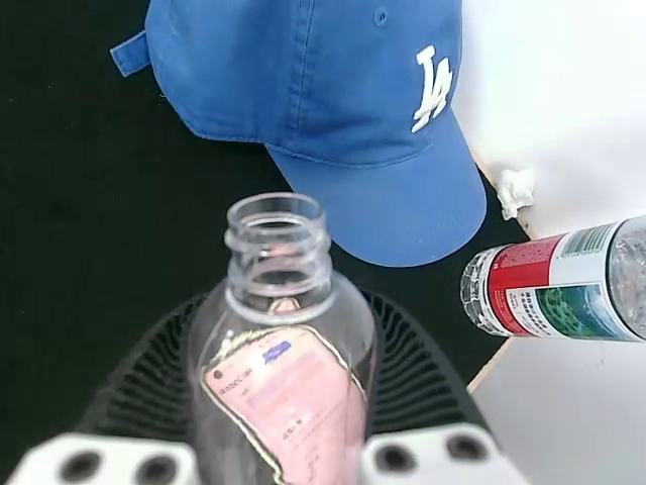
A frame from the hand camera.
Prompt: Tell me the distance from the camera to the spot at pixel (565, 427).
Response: ~362 mm

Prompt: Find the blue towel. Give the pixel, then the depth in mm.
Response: The camera can't see the blue towel from here.

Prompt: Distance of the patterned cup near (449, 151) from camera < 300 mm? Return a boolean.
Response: I can't spot any patterned cup.

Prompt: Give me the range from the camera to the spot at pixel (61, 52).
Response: ~254 mm

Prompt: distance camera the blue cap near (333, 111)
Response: ~228 mm

